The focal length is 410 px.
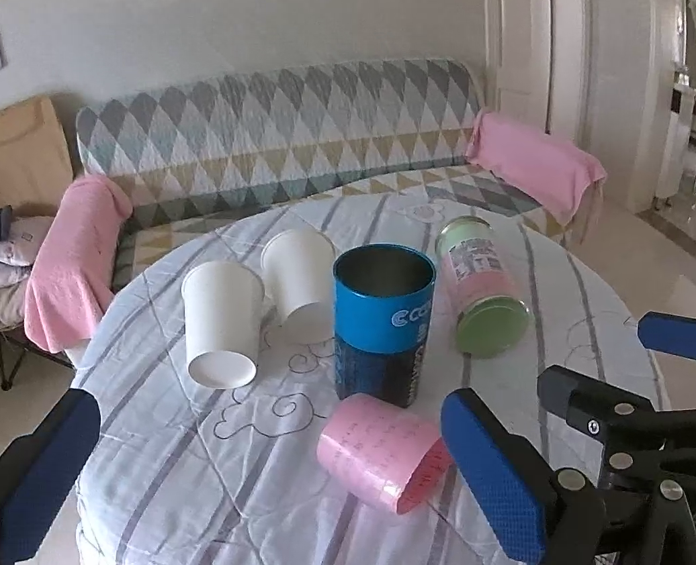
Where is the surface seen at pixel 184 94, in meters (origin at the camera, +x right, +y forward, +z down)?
(-0.538, 1.233, -0.652)

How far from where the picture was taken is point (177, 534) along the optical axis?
20.7 centimetres

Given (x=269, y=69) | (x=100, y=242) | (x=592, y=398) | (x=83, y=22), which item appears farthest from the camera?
(x=269, y=69)

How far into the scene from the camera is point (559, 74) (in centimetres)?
223.9

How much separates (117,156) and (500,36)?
2.51 meters

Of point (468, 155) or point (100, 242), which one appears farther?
point (468, 155)

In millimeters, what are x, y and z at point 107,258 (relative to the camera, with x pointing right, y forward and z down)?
(-633, 962, -64)

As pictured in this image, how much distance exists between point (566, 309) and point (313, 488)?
11.83 inches

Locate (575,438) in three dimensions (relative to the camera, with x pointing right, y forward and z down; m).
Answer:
(0.179, 0.266, 0.116)

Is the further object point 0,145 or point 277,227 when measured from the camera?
point 0,145

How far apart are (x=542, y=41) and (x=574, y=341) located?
2.73 meters

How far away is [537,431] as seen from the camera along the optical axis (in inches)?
10.80

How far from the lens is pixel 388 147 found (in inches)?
59.27

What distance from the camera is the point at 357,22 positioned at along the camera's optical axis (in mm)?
1430

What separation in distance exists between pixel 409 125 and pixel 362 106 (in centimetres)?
20.6

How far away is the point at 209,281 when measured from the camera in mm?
319

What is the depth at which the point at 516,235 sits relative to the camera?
1.629 feet

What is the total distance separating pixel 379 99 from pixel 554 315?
1282 millimetres

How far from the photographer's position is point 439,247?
41.0 centimetres

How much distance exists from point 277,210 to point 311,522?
428 millimetres

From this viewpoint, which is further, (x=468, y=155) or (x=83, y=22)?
(x=468, y=155)

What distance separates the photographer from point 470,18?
5.269ft

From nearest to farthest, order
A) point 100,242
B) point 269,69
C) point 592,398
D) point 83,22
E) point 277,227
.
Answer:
1. point 592,398
2. point 277,227
3. point 100,242
4. point 83,22
5. point 269,69
